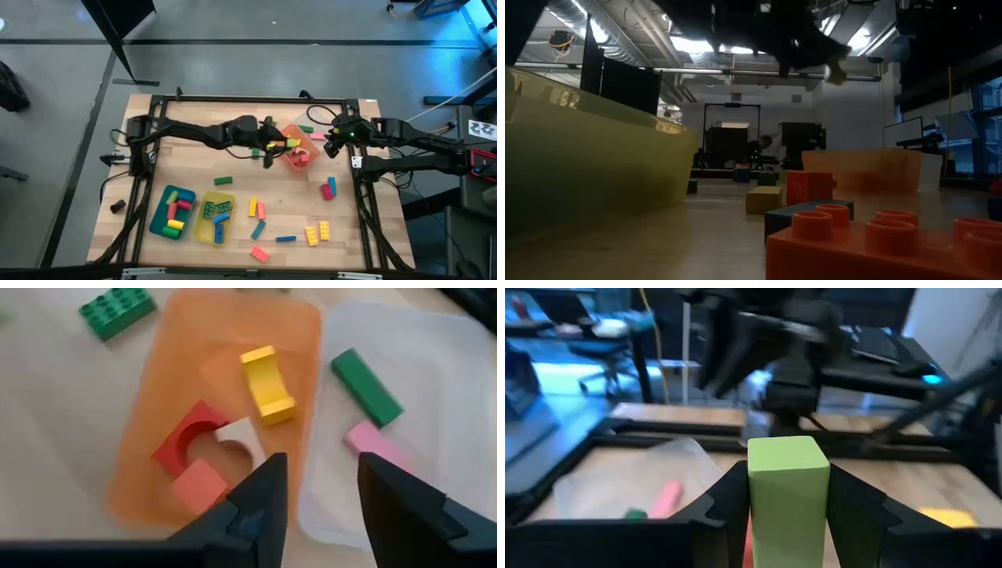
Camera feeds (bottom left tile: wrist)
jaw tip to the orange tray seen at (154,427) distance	22.4 centimeters
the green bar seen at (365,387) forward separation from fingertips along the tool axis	21.0 centimeters
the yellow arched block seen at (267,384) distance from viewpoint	30.7 centimeters
